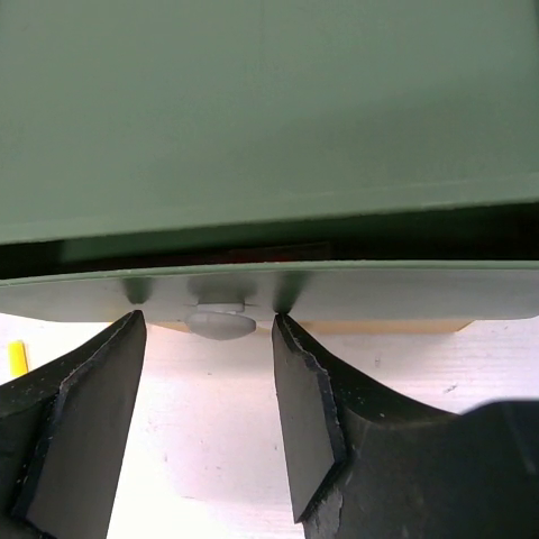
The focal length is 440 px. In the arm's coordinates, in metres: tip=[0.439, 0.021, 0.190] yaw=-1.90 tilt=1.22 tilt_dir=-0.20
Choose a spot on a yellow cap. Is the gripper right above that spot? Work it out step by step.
Yellow cap: at (17, 350)
Spot straight below the gripper: (207, 325)
Offset right in the image ≈ -0.244 m
Offset up in the image ≈ 0.023 m, ignoring height (the point only appears below the landing spot because of the viewpoint)
Image right, in the arm's axes = (cos(yaw), sin(yaw)) = (cos(-1.90), sin(-1.90)) = (-0.323, -0.946)
Image up, in the arm's axes = (-sin(yaw), cos(yaw)) = (0.946, -0.323)
Move = offset right × image right + offset up × image up = -0.244 × (-0.323, -0.946) + 0.023 × (0.946, -0.323) = (0.101, 0.223) m
Target = tip + move = (0.439, 0.021) + (0.101, 0.223) = (0.540, 0.244) m
Length of the move = √(0.101² + 0.223²) = 0.245 m
Lined up (within 0.02 m)? 0.245 ≥ 0.02, so no
